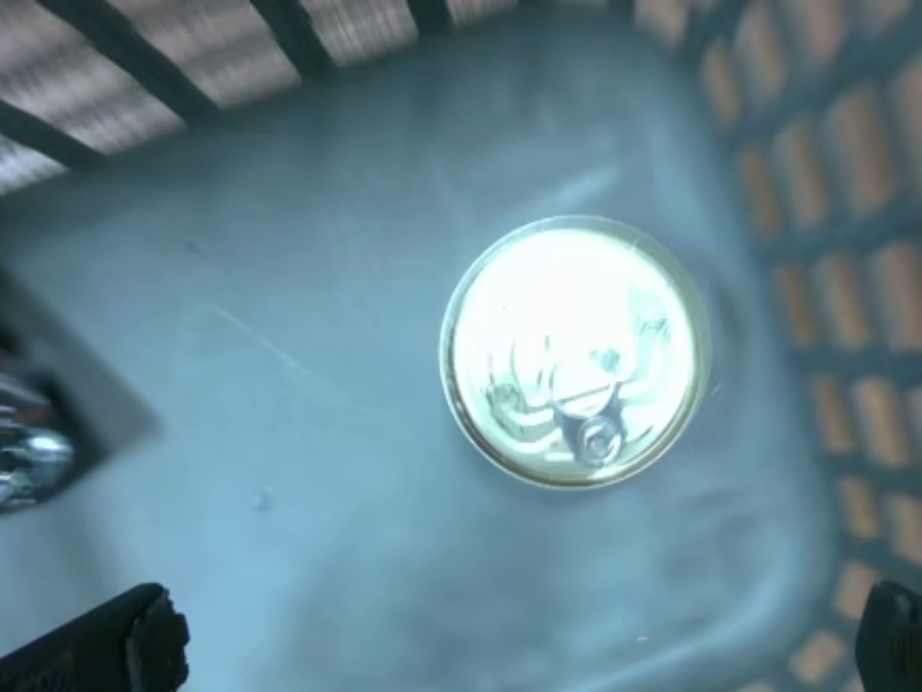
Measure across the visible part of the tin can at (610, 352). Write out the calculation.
Real size ≈ 7.5 cm
Edge pixels: (441, 352), (709, 352)
Size in pixels = 709 − 441 = 268 px
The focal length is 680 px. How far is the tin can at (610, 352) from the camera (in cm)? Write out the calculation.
Distance = focal length × real size ÷ size in pixels = 680 × 7.5 ÷ 268 = 19.0 cm
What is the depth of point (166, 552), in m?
0.224
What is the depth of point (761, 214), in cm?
19.7
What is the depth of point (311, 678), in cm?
23.3
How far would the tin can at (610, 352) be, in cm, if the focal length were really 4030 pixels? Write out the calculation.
Distance = focal length × real size ÷ size in pixels = 4030 × 7.5 ÷ 268 = 112.8 cm
